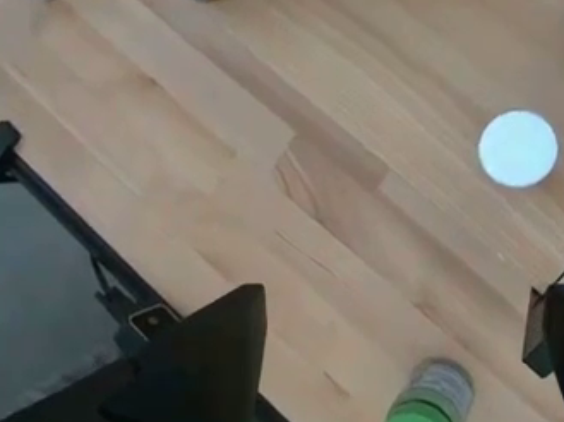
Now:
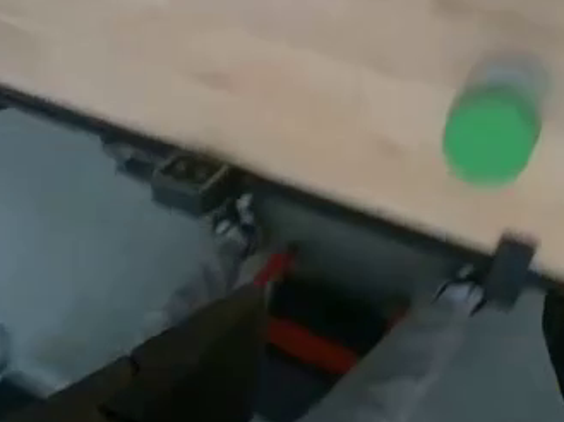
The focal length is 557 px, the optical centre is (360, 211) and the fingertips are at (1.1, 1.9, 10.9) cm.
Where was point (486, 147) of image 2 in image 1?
out of view
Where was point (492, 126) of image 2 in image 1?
out of view
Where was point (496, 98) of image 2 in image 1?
[430, 416]
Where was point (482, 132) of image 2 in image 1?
out of view
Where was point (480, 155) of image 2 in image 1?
out of view
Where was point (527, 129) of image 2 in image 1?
out of view
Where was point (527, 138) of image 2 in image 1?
out of view
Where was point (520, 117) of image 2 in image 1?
out of view
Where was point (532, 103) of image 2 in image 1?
out of view
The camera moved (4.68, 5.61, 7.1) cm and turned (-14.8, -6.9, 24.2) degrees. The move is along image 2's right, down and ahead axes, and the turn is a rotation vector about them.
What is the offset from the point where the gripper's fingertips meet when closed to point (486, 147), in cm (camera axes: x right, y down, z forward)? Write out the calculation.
Same point in image 1: out of view, so can't triangulate
Depth ≈ 27.3 cm
Right of the camera = (x − centre x) × depth / focal length = (486 − 360) × 27.3 / 557 = 6.2 cm
Down from the camera = (y − centre y) × depth / focal length = (147 − 211) × 27.3 / 557 = -3.1 cm
Offset = (right, down, depth) − fingertips = (6.2, -3.1, 27.3) − (1.1, 1.9, 10.9) = (5.1, -5.0, 16.4) cm
Is that point where the fingertips would close? no
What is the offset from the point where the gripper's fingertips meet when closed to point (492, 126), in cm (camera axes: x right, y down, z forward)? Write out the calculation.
Same point in image 1: out of view, so can't triangulate
Depth ≈ 26.8 cm
Right of the camera = (x − centre x) × depth / focal length = (492 − 360) × 26.8 / 557 = 6.4 cm
Down from the camera = (y − centre y) × depth / focal length = (126 − 211) × 26.8 / 557 = -4.1 cm
Offset = (right, down, depth) − fingertips = (6.4, -4.1, 26.8) − (1.1, 1.9, 10.9) = (5.3, -6.0, 15.9) cm
Is that point where the fingertips would close? no
